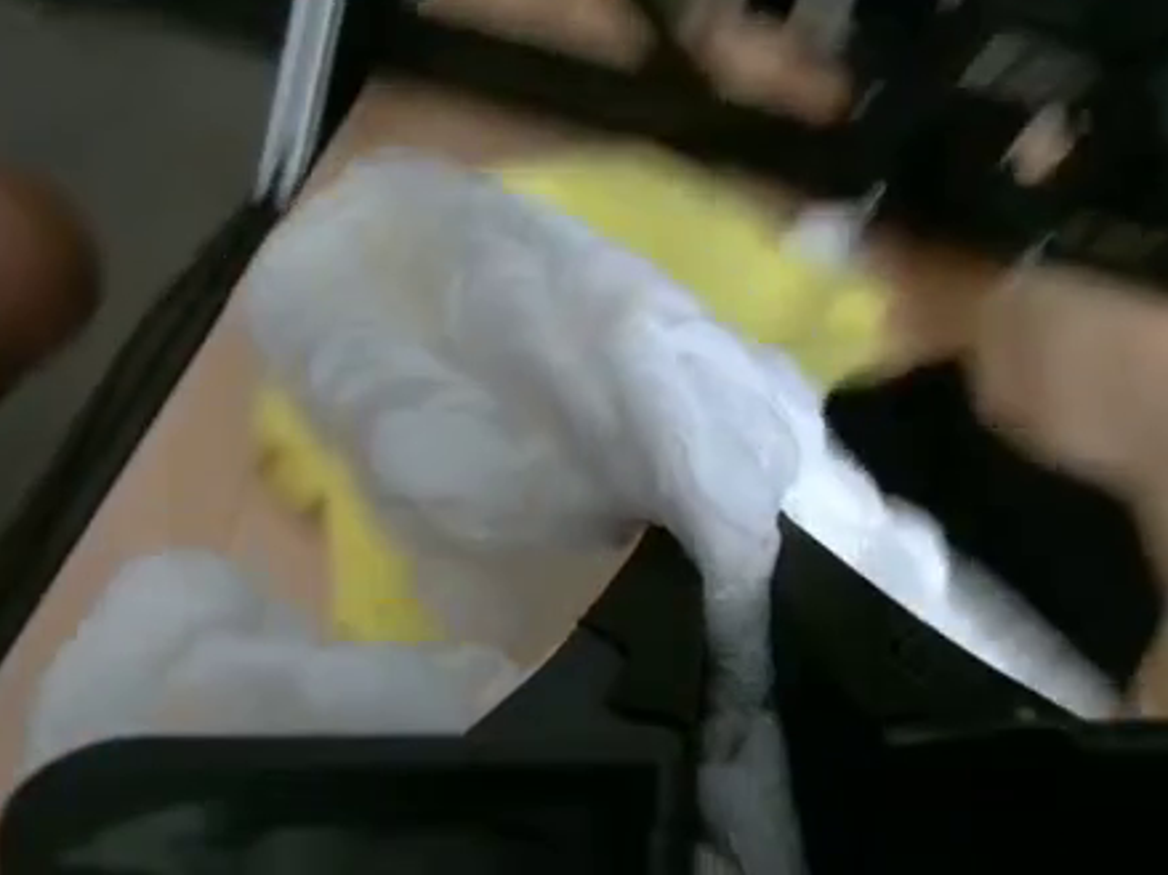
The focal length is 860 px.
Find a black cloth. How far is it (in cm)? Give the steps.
Position in the image: (1030, 519)
Endpoints: (871, 386), (1157, 624)
Apparent span = sqrt((1157 - 871)**2 + (624 - 386)**2) = 372 px
True span ~ 15.6 cm
Depth = focal length * true span / apparent span = 860 * 15.6 / 372 = 36.1 cm
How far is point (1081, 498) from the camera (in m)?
0.372
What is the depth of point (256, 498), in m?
0.349
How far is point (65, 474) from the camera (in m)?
0.335
